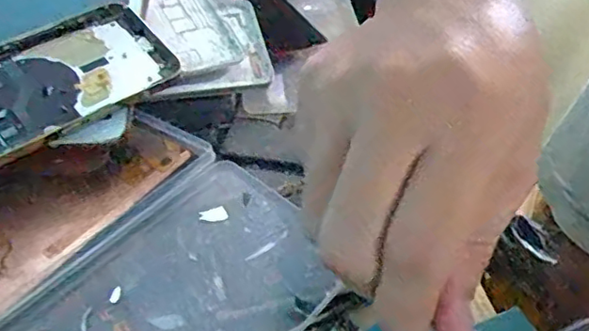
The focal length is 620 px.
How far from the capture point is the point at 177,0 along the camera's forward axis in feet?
1.556

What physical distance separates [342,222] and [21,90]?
0.790 ft

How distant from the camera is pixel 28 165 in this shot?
0.330 m

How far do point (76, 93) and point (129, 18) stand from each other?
67 millimetres

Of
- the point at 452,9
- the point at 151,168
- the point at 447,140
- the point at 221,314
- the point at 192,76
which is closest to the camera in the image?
the point at 447,140

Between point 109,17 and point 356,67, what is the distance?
0.798 ft

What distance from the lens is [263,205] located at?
0.366 m

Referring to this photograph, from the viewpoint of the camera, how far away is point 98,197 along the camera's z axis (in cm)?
34.0

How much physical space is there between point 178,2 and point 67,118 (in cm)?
16.9

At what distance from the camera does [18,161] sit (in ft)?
1.071

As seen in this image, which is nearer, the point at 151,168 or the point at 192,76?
the point at 151,168

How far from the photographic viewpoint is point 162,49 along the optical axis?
383mm

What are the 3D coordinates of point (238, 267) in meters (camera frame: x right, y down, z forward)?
(-0.030, 0.054, 0.339)

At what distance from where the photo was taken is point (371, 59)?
199 mm

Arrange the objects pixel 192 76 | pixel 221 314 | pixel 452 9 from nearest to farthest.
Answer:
pixel 452 9 → pixel 221 314 → pixel 192 76

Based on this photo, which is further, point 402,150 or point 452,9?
point 452,9

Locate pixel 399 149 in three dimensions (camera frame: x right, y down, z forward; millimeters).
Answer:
(32, -5, 189)

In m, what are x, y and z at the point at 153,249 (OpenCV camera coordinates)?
(-0.074, 0.044, 0.334)

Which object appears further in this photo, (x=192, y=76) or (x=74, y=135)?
(x=192, y=76)

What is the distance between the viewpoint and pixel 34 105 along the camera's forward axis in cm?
34.9

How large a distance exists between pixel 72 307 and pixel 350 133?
0.182 metres

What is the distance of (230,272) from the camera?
0.336 m

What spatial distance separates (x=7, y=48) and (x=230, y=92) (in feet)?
0.445
